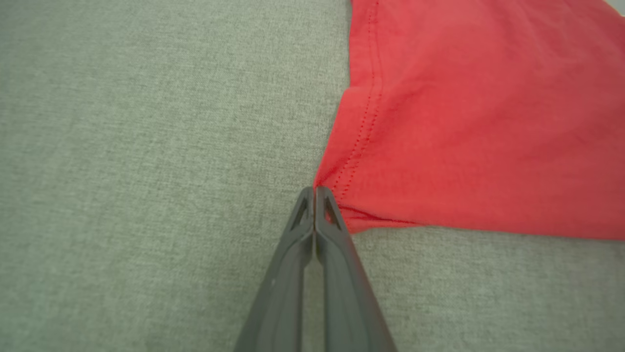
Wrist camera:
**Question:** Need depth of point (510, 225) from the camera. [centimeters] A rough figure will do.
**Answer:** It's about 10 cm away.

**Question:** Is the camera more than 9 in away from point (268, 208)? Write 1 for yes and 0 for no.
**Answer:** 0

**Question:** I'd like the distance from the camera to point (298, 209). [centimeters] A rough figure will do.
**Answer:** Around 9 cm.

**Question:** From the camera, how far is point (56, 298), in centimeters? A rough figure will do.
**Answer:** Looks like 8 cm.

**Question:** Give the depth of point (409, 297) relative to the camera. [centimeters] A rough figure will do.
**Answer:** Somewhere near 9 cm.

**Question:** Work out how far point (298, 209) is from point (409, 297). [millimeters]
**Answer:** About 54 mm, straight-line.

